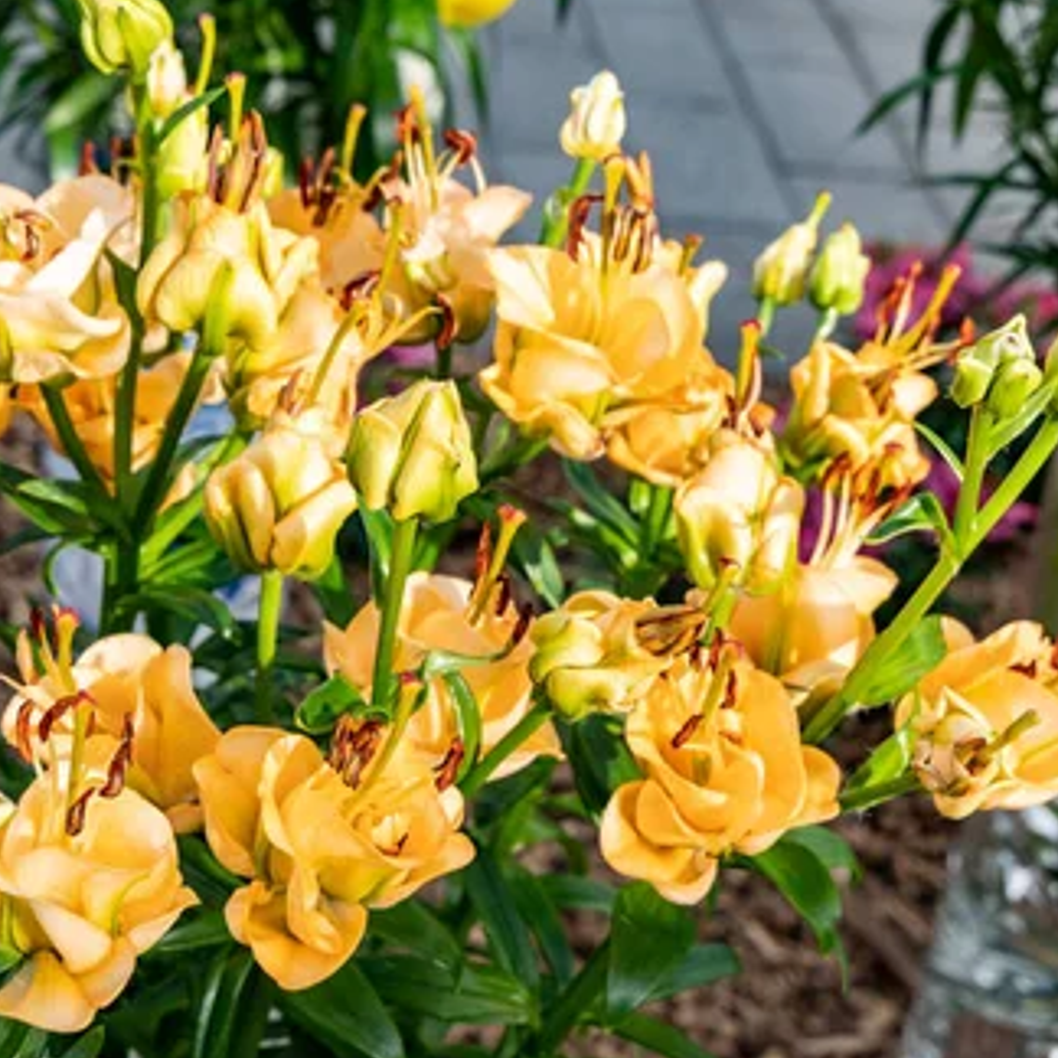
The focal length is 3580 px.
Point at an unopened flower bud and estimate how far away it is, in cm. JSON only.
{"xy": [279, 504], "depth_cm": 139.6}
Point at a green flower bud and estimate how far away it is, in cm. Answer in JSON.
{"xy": [413, 452], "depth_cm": 134.8}
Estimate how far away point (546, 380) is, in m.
1.49
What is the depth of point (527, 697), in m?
1.41
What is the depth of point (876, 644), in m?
1.40
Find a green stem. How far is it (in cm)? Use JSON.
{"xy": [393, 609], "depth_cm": 137.0}
